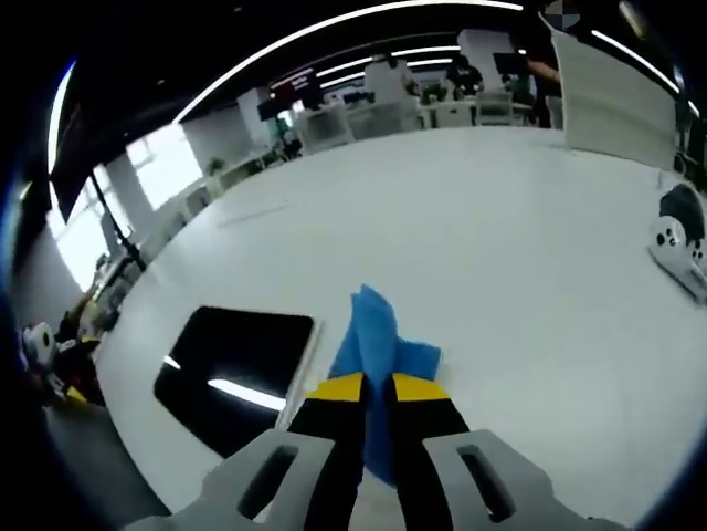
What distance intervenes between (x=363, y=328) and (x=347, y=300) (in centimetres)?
10.6

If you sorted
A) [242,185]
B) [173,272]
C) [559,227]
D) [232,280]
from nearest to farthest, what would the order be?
[559,227], [232,280], [173,272], [242,185]

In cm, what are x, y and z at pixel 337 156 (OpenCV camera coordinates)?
(-10.1, -42.2, 78.0)

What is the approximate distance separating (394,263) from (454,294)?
77mm

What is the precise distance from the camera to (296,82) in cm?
208.7

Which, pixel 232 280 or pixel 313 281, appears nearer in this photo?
pixel 313 281

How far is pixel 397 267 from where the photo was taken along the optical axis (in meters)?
0.246

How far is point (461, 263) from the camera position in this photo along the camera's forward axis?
224mm

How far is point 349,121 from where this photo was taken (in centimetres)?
146.3

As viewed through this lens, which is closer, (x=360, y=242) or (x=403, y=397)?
(x=403, y=397)

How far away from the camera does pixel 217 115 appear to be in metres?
4.333

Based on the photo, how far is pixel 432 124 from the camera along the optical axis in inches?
87.99

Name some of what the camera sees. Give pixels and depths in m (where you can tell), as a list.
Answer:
- mirror (238, 362)
- tall white board (613, 100)
- blue cleaning cloth (381, 343): 0.117 m

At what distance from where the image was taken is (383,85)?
173.0 cm

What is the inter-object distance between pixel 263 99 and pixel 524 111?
20.737 feet

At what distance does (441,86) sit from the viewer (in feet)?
7.450

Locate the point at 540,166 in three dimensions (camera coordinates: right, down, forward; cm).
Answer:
(37.7, -22.5, 35.8)

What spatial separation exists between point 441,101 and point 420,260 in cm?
313.6
